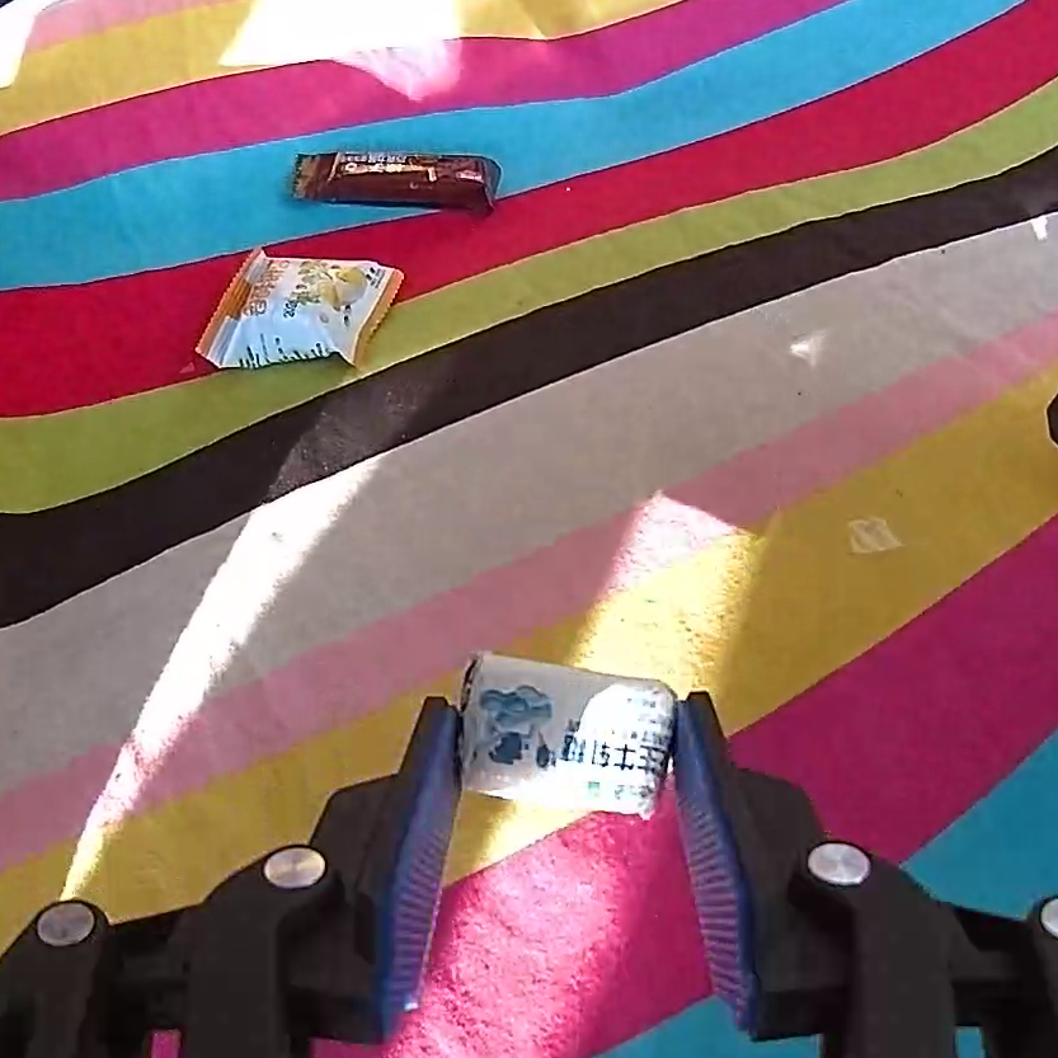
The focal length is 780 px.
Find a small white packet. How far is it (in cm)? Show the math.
Pixel: (569, 751)
Edges: (552, 809), (576, 668)
Size in pixels = √((576 − 552)² + (809 − 668)²) = 143 px
Actual size ≈ 2.2 cm
Distance from the camera = focal length × actual size / size in pixels = 780 × 2.2 / 143 = 12.0 cm
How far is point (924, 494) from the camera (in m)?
0.196
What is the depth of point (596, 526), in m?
0.201
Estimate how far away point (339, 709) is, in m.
0.171
